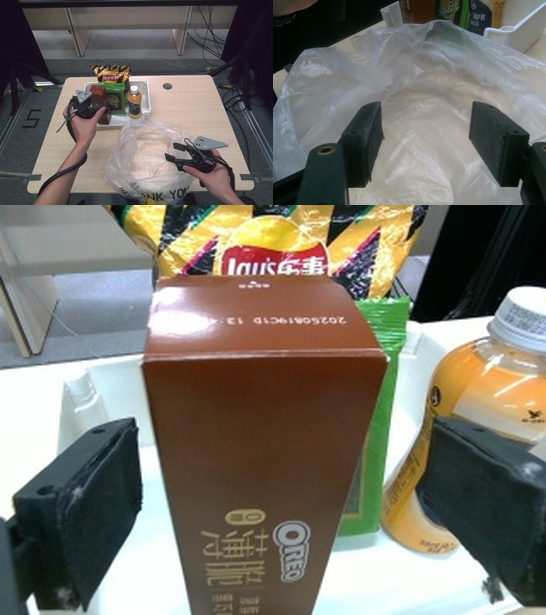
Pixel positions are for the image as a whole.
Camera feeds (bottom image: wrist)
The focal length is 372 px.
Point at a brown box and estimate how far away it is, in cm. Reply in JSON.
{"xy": [260, 462], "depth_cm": 9.7}
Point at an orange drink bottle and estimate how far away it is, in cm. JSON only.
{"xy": [503, 391], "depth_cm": 16.6}
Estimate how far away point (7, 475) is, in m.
0.280
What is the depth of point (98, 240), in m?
1.329
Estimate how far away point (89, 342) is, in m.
1.625
